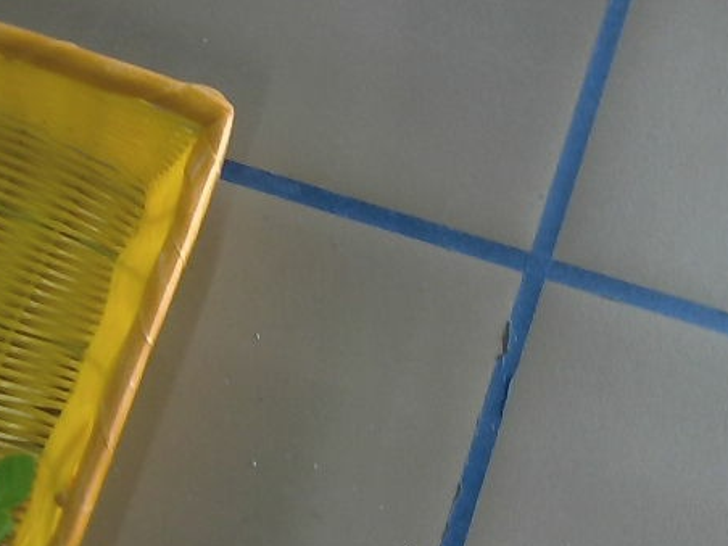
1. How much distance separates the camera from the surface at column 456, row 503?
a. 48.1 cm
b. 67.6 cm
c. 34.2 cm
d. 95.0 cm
c
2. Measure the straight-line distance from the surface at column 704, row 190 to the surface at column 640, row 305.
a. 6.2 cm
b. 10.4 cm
a
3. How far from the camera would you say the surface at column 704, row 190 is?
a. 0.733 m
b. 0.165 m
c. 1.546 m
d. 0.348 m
d
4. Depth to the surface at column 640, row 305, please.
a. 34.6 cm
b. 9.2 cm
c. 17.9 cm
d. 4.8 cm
a
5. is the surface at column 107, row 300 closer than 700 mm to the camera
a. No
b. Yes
b
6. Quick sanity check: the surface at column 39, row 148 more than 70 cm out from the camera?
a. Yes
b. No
b
